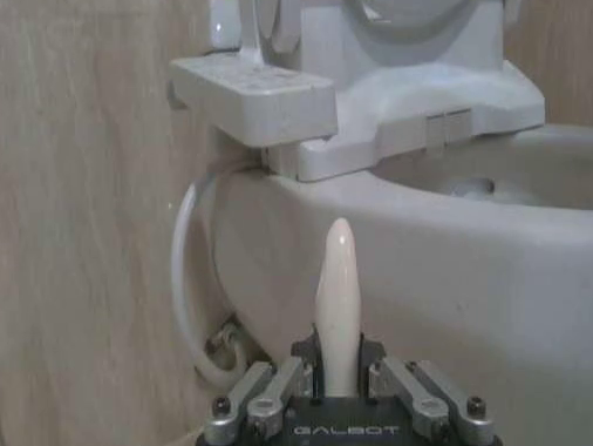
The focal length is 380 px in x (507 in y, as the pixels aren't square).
what is distance of pixel column 481, row 291 to the camera
[centimeters] Tell me briefly.
Answer:
That's 22.9 cm.
20 cm — is pixel column 18, row 277 closer than that to the camera? Reply YES or NO.
Answer:
NO
Guess how far the toilet brush at column 336, row 299 is from the lens. [centimeters] Use a full sentence.
Answer:
The toilet brush at column 336, row 299 sits about 18.6 cm away.
How far away does pixel column 137, row 323 sit from the point where this was shot in centimeters? Tell me briefly.
Answer:
Somewhere near 62.8 cm.
distance pixel column 413, row 135 and the toilet brush at column 336, row 299
[centimeters] Tell me briefly.
Answer:
Best guess: 28.7 cm.
For this image, determine the depth of pixel column 170, row 216. [centimeters] Tell me briefly.
Answer:
Close to 63.9 cm.
which one closer to camera, pixel column 413, row 135 or pixel column 397, row 379? Tell me briefly.
Answer:
Pixel column 397, row 379 is closer to the camera.
what's the real distance pixel column 397, row 379 to pixel column 170, row 216
[centimeters] Tell me briefly.
Answer:
Roughly 55.6 cm in a straight line.
